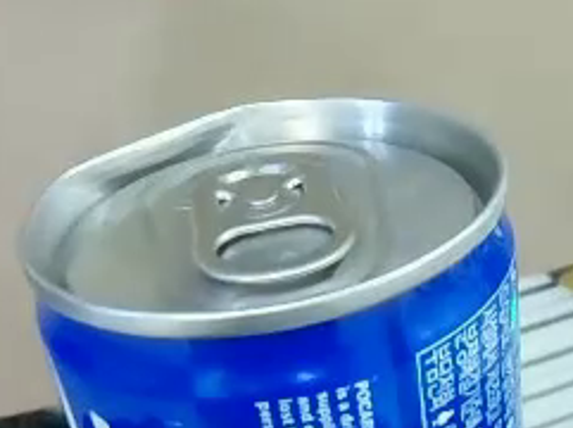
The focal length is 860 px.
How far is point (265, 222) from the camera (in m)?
0.094
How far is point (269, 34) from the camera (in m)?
0.435
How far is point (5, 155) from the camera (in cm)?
43.0
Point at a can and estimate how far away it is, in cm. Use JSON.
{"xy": [276, 281], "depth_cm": 8.4}
